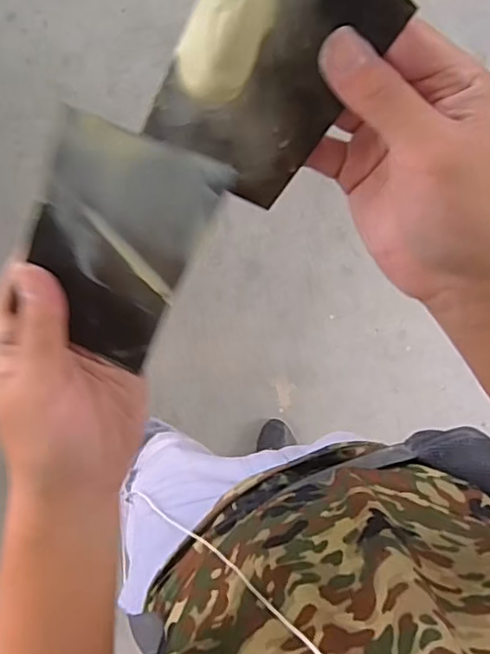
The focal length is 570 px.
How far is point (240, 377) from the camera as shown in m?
1.331

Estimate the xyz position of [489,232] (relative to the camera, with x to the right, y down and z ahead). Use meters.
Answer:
(0.099, -0.038, 0.229)

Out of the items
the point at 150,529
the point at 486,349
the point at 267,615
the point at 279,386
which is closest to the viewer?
the point at 486,349

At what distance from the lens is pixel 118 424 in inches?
11.85

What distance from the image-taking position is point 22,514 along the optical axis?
0.293 meters

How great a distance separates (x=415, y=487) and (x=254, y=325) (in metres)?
0.932

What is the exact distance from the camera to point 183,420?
1.351 m

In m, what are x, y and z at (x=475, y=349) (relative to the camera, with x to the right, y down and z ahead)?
(0.113, 0.011, 0.282)

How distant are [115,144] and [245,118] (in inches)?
2.42

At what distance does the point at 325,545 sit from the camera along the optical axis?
0.391 m

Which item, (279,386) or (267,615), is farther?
(279,386)

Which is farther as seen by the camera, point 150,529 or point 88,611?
point 150,529

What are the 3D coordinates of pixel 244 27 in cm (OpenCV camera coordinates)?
(0.0, -11.4, 21.0)

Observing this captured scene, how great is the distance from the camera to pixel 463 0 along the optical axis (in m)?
1.645

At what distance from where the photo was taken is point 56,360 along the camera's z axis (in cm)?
27.0

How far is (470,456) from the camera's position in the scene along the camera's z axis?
1.855ft

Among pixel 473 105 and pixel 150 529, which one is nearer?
pixel 473 105

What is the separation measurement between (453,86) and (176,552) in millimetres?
470

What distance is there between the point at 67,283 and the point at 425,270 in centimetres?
16.6

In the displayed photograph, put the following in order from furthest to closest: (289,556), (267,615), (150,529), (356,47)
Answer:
(150,529)
(289,556)
(267,615)
(356,47)

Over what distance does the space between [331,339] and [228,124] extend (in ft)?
3.832

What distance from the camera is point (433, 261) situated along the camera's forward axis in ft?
0.814

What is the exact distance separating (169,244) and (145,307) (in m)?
0.038
